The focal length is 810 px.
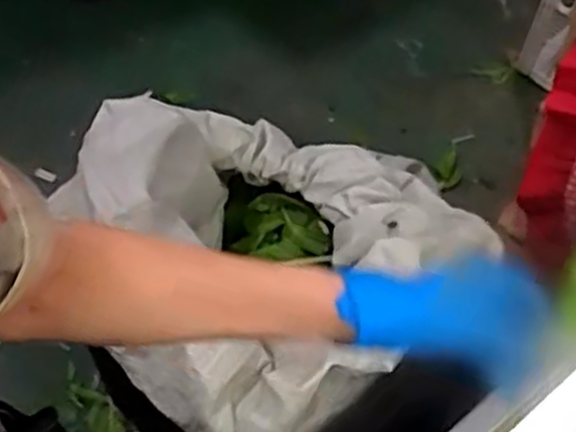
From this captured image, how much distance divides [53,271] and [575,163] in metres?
0.709

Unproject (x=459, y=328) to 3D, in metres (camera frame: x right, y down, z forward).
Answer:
(0.108, 0.071, 0.505)

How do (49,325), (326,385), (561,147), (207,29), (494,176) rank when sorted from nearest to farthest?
(49,325)
(326,385)
(561,147)
(494,176)
(207,29)

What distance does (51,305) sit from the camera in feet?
1.508

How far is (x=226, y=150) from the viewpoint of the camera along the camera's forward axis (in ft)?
3.539

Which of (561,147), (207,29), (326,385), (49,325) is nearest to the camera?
(49,325)

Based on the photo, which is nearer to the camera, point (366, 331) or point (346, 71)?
point (366, 331)

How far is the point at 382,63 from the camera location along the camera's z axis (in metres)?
1.991

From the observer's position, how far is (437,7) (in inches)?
87.68

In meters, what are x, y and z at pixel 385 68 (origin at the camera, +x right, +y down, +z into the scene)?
(0.241, -0.365, 1.991)

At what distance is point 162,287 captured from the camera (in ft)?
1.551

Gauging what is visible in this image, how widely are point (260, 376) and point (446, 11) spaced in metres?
1.623

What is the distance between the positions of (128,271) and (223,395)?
0.339 meters

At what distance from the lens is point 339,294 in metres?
0.478

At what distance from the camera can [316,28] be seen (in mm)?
2028

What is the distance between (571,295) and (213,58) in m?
1.559

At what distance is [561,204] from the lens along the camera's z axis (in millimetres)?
1033

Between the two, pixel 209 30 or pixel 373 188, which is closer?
pixel 373 188

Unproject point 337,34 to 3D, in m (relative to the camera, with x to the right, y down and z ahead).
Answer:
(0.124, -0.455, 2.021)

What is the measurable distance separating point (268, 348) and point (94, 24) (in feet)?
4.257

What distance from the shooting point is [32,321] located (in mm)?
459

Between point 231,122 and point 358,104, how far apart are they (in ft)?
2.957

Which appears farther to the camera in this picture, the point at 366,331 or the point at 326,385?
the point at 326,385
